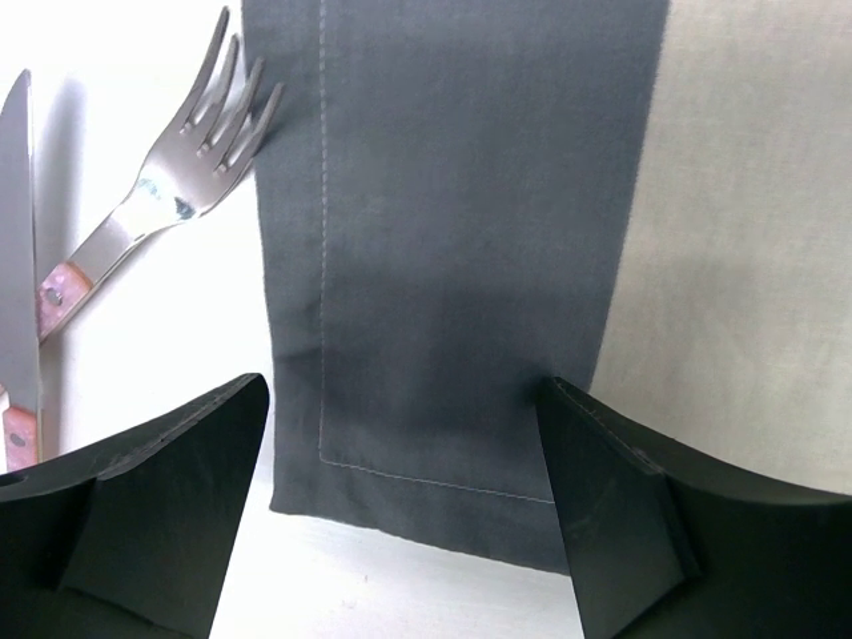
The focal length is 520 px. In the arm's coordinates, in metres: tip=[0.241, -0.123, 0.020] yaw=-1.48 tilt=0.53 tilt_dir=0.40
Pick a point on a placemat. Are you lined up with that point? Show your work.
Placemat: pixel (453, 200)
Spot straight below the gripper: (407, 374)
Error right in the image ≈ 0.013 m
Error up in the image ≈ 0.051 m
Image right, in the arm's axes = (cos(yaw), sin(yaw)) = (cos(-1.48), sin(-1.48)) = (0.091, -0.996)
Image up, in the arm's axes = (-sin(yaw), cos(yaw)) = (0.996, 0.091)
Move = error right × image right + error up × image up = 0.013 × (0.091, -0.996) + 0.051 × (0.996, 0.091) = (0.052, -0.008) m
New position = tip + move = (0.241, -0.123) + (0.052, -0.008) = (0.293, -0.131) m
Length of the move = √(0.052² + (-0.008)²) = 0.053 m
Lined up (within 0.02 m)? 0.053 ≥ 0.02, so no
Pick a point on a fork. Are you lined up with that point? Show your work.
Fork: pixel (171, 193)
Spot straight below the gripper: (407, 374)
Error right in the image ≈ -0.072 m
Error up in the image ≈ 0.051 m
Image right, in the arm's axes = (cos(yaw), sin(yaw)) = (cos(-1.48), sin(-1.48)) = (0.091, -0.996)
Image up, in the arm's axes = (-sin(yaw), cos(yaw)) = (0.996, 0.091)
Move = error right × image right + error up × image up = -0.072 × (0.091, -0.996) + 0.051 × (0.996, 0.091) = (0.044, 0.076) m
New position = tip + move = (0.241, -0.123) + (0.044, 0.076) = (0.285, -0.047) m
Length of the move = √(0.044² + 0.076²) = 0.088 m
Lined up (within 0.02 m)? 0.088 ≥ 0.02, so no
